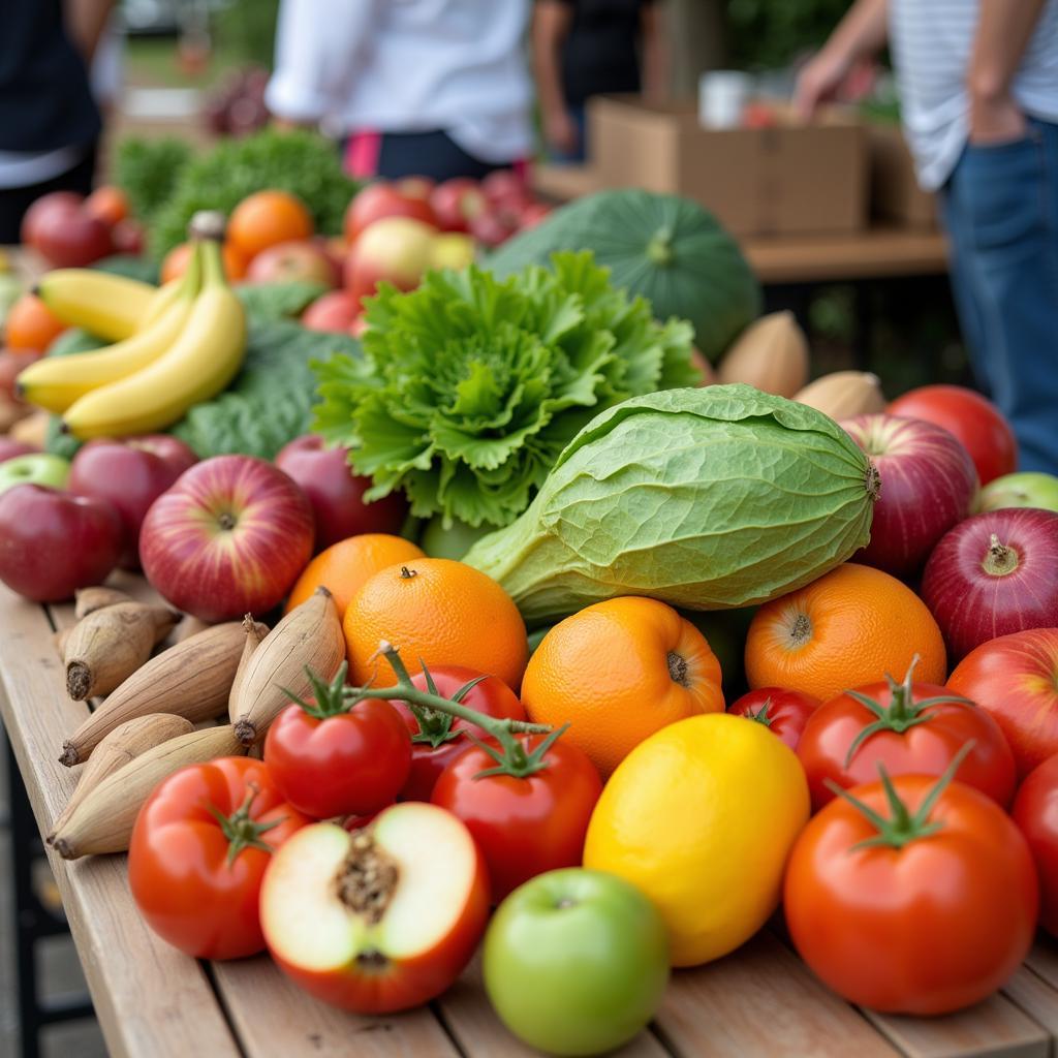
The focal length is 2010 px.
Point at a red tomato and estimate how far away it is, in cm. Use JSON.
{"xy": [912, 898], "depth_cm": 71.0}
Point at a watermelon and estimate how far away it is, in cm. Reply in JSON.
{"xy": [653, 259], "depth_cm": 124.5}
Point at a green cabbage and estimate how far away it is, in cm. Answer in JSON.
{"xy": [689, 505], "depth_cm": 85.8}
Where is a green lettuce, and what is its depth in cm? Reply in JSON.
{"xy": [492, 383], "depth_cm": 98.9}
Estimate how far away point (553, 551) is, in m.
0.919
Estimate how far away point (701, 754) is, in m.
0.770
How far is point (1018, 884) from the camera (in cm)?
72.2
